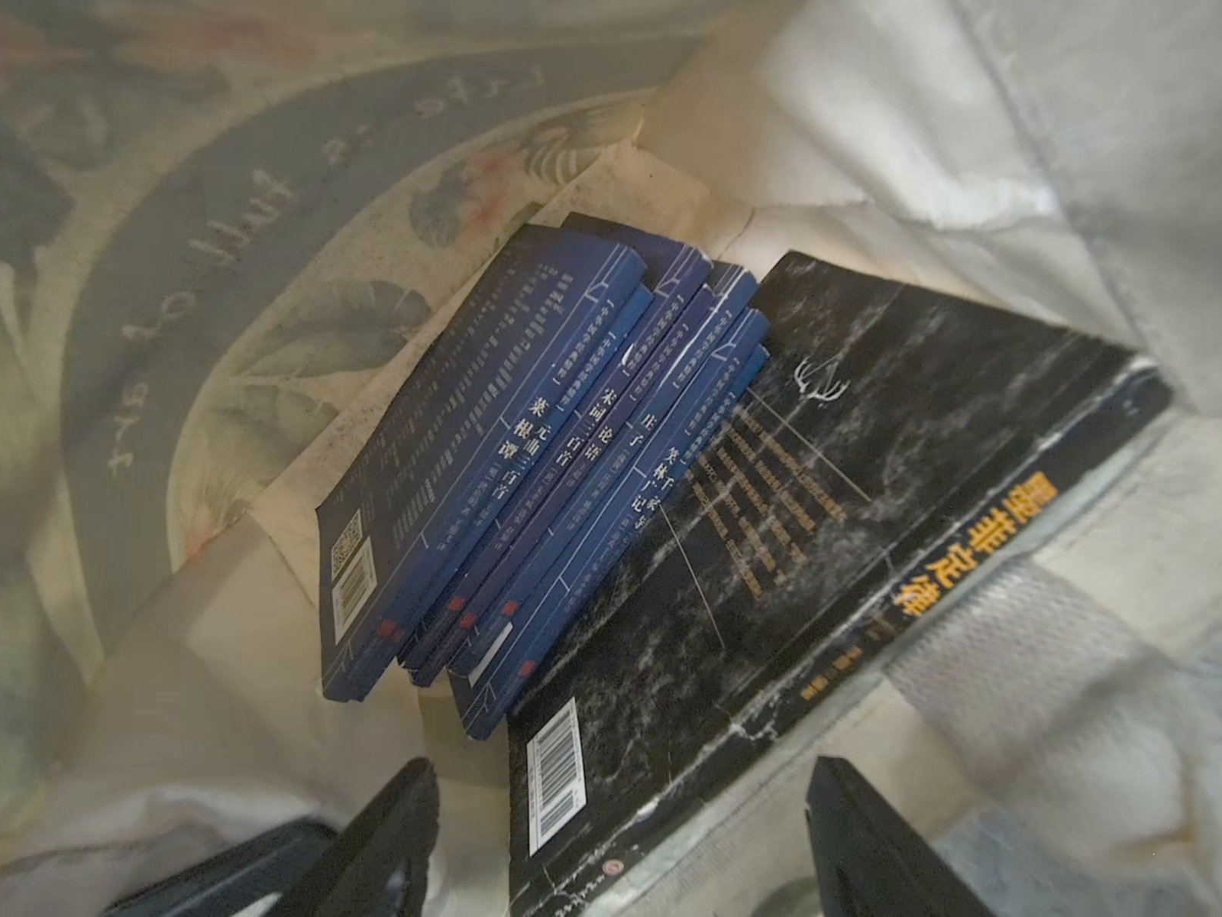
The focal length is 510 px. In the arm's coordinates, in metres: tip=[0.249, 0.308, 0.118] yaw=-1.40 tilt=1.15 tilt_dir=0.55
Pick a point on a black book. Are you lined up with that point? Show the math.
Black book: pixel (824, 516)
Spot straight below the gripper: (767, 785)
Gap right in the image ≈ 0.029 m
Gap up in the image ≈ 0.060 m
Image right, in the arm's axes = (cos(yaw), sin(yaw)) = (cos(-1.40), sin(-1.40)) = (0.170, -0.985)
Image up, in the arm's axes = (-sin(yaw), cos(yaw)) = (0.985, 0.170)
Move = gap right × image right + gap up × image up = 0.029 × (0.170, -0.985) + 0.060 × (0.985, 0.170) = (0.064, -0.018) m
New position = tip + move = (0.249, 0.308) + (0.064, -0.018) = (0.313, 0.290) m
Distance to move = √(0.064² + (-0.018)²) = 0.066 m
Lined up (within 0.02 m)? 0.066 ≥ 0.02, so no
